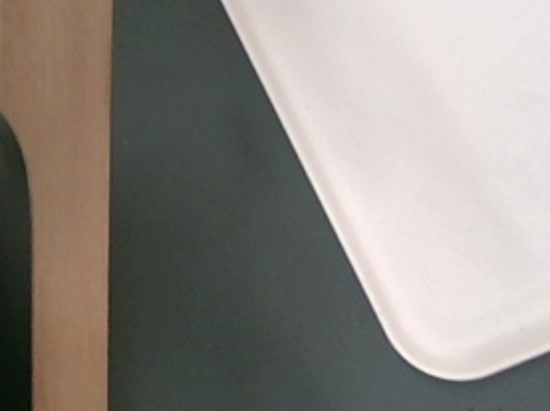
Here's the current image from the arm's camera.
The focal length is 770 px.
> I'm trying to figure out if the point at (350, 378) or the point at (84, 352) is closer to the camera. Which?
the point at (84, 352)
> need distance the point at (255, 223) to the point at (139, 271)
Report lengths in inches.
2.7 inches
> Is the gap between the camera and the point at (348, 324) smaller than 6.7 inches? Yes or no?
no
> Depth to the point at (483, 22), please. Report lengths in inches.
13.3 inches
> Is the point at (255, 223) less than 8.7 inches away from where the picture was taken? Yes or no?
no
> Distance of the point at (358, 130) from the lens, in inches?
14.2 inches
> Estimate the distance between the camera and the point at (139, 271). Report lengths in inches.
16.0 inches
